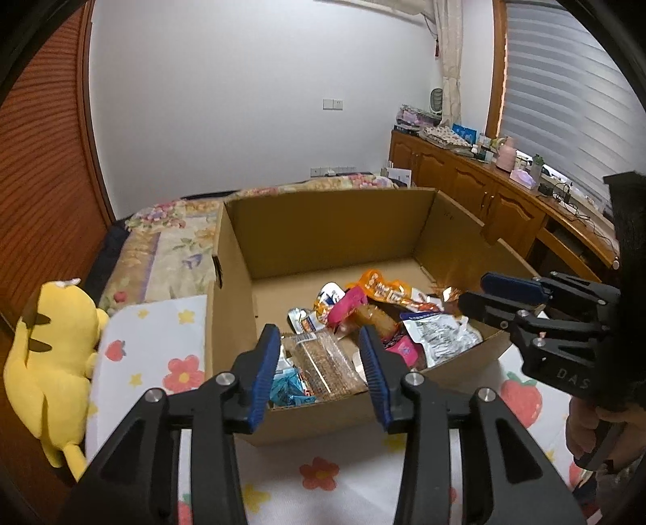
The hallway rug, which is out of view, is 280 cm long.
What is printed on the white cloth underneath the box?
It has a print of colourful flowers, strawberries and small yellow stars.
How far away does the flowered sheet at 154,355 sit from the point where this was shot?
23.5 cm
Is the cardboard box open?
Yes, it's open.
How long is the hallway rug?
The hallway rug is 280 cm long.
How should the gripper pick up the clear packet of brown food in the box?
Grip it gently by an edge of its wrapping so the food inside isn't crushed.
